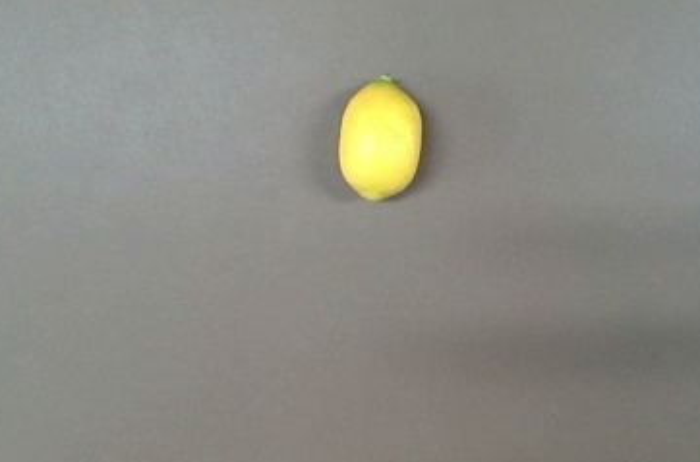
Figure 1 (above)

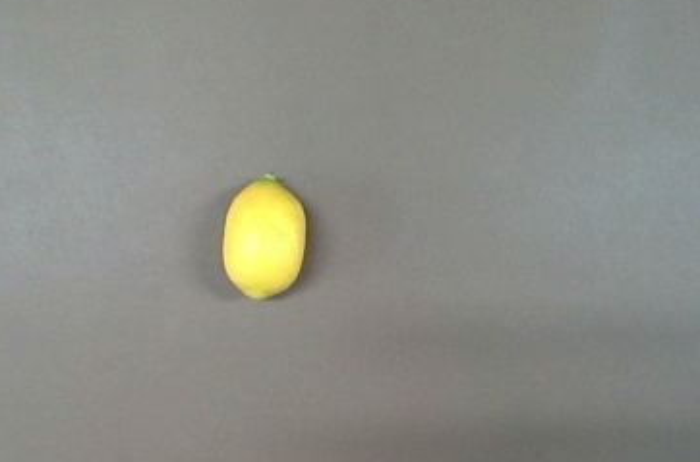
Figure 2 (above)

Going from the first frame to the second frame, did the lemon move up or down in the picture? Down
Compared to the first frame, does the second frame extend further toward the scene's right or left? Right
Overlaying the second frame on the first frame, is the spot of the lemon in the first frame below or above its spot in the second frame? Above
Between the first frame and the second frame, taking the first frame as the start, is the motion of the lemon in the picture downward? Yes
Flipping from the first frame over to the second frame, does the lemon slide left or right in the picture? Left
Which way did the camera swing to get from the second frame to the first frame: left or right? Left
